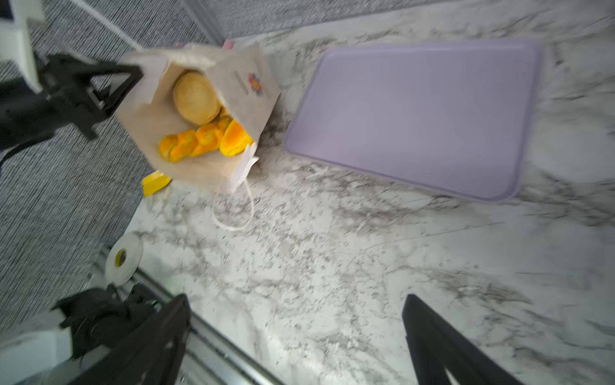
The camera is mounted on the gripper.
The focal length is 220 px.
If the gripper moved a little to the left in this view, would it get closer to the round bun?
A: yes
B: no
A: yes
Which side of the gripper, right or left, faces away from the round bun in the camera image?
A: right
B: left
A: right
